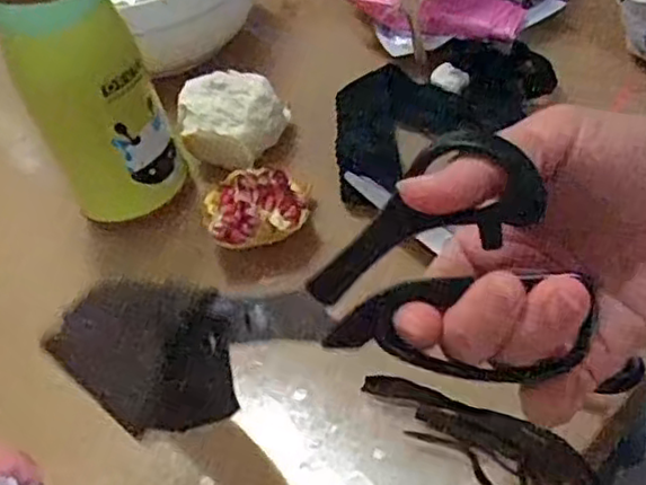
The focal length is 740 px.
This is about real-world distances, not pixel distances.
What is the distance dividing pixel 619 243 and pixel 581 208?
1.8 cm

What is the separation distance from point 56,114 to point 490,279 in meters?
0.315

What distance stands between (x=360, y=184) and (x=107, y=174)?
0.154m

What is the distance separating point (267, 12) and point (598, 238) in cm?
50.9

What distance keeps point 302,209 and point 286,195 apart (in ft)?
0.041

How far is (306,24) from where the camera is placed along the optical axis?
68.8 cm

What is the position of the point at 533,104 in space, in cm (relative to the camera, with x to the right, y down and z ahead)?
(15.1, -9.9, 51.2)

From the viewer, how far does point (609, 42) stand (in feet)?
1.871

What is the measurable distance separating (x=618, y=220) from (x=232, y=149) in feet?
1.014

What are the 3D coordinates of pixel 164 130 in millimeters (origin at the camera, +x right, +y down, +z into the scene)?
(-97, -71, 470)

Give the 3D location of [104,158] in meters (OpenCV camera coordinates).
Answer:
(-0.130, -0.052, 0.464)

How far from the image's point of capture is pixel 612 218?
236 millimetres

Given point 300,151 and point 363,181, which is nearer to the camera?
point 363,181

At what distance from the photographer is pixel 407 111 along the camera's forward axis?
519 millimetres

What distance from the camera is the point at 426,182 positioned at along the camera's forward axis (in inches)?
9.03

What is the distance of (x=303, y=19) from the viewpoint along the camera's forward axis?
2.250 feet

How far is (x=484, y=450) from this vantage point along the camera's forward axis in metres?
0.346

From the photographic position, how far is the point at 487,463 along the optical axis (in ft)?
1.123

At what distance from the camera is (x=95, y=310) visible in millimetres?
309
